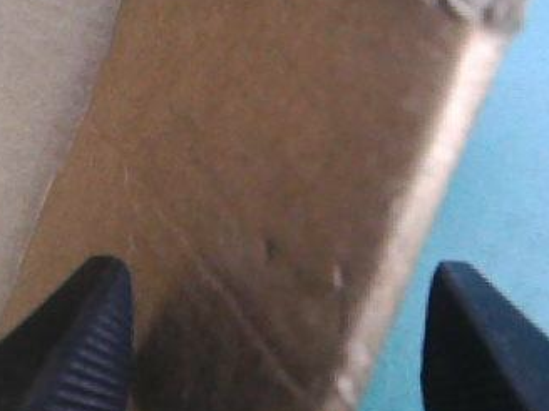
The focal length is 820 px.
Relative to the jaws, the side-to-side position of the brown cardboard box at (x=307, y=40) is 0.3 centimetres right.
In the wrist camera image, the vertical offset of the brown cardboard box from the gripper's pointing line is 4.3 centimetres up.
